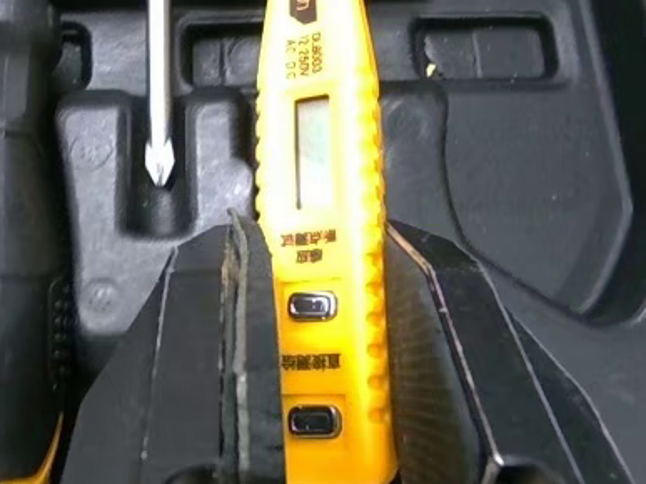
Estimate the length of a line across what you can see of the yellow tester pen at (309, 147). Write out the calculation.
Physical size ≈ 1.8 cm
Endpoints: (258, 150), (380, 144)
Size in pixels = √((380 − 258)² + (150 − 144)²) = 122 px
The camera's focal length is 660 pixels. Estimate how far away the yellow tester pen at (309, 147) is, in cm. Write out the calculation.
Depth = focal length × physical size ÷ size in pixels = 660 × 1.8 ÷ 122 = 9.7 cm
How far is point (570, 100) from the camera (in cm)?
12.1
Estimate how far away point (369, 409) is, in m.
0.085
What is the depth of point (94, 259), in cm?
10.4
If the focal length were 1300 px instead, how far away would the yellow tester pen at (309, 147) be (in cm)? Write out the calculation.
Depth = focal length × physical size ÷ size in pixels = 1300 × 1.8 ÷ 122 = 19.2 cm
